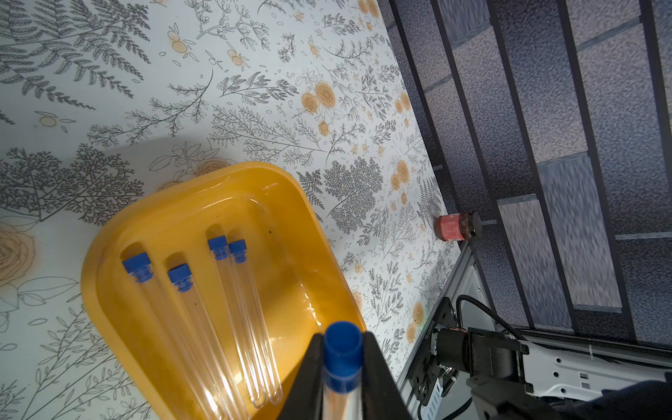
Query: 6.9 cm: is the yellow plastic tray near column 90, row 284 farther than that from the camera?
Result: yes
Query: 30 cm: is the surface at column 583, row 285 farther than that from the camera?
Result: yes
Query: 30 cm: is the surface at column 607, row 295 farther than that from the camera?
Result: yes
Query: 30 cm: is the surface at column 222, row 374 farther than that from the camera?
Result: no
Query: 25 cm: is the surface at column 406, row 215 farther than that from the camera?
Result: yes
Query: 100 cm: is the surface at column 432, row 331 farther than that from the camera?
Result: no
